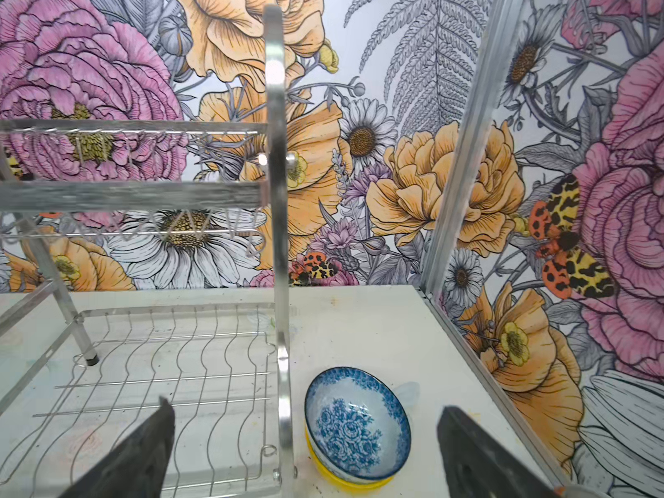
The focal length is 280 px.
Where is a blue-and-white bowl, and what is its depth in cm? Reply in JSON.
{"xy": [357, 422], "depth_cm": 34.1}
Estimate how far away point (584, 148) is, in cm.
35.7
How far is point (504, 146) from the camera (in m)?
0.48
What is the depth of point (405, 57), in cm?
48.9
